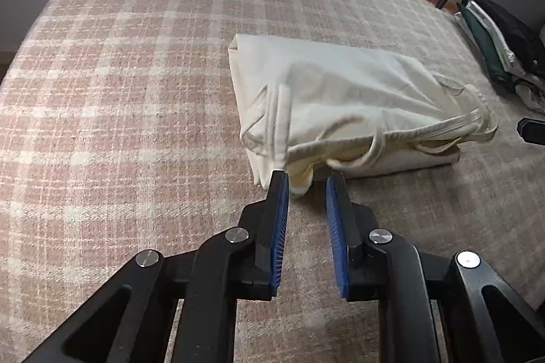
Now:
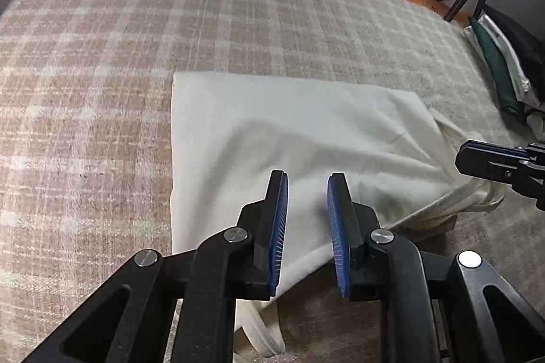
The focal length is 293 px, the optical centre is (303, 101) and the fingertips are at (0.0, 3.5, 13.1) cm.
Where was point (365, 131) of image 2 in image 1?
[381, 81]
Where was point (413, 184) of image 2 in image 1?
[422, 116]
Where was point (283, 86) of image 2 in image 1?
[316, 46]
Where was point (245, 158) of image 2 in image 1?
[297, 89]
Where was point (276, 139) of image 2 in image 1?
[321, 76]
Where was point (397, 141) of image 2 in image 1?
[406, 88]
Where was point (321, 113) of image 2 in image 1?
[347, 67]
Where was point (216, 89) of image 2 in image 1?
[269, 44]
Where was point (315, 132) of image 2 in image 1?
[345, 75]
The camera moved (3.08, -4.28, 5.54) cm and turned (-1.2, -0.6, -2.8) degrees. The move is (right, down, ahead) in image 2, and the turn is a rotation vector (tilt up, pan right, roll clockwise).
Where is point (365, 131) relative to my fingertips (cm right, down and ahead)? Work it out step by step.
Same point in image 1: (381, 81)
Lens distortion: small
Corrected for the turn = (381, 81) rotated by (1.2, 0.6, 2.8) degrees = (385, 79)
Disparity in y = 79 − 131 = -52 px
Pixels from centre = 79 − 101 = -22 px
Depth = (focal length × move down − pixels from centre × move ahead) / disparity = (293 × (-4.28) − (-22) × 5.54) / (-52) = (-1254.04 − (-121.88)) / (-52) = -1132.16 / (-52) = 21.8 cm
Right of the camera = (x − centre x) × depth / focal length = (365 − 303) × 21.8 / 293 = 4.6 cm
Down from the camera = (y − centre y) × depth / focal length = (131 − 101) × 21.8 / 293 = 2.2 cm
From the fingertips = (right, down, depth) − fingertips = (4.6, 2.2, 21.8) − (0.0, 3.5, 13.1) = (4.6, -1.3, 8.7) cm
Between the fingers? no
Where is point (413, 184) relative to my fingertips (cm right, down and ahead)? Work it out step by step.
Same point in image 1: (422, 116)
Lens distortion: large, but it mostly cancels out here
Corrected for the turn = (422, 116) rotated by (1.2, 0.6, 2.8) degrees = (425, 116)
Disparity in y = 116 − 184 = -68 px
Pixels from centre = 116 − 101 = 15 px
Depth = (focal length × move down − pixels from centre × move ahead) / disparity = (293 × (-4.28) − 15 × 5.54) / (-68) = (-1254.04 − 83.1) / (-68) = -1337.14 / (-68) = 19.7 cm
Right of the camera ≈ 8.0 cm
Down from the camera ≈ 6.0 cm
From the fingertips = (right, down, depth) − fingertips = (8.0, 6.0, 19.7) − (0.0, 3.5, 13.1) = (8.0, 2.5, 6.6) cm
Between the fingers? no
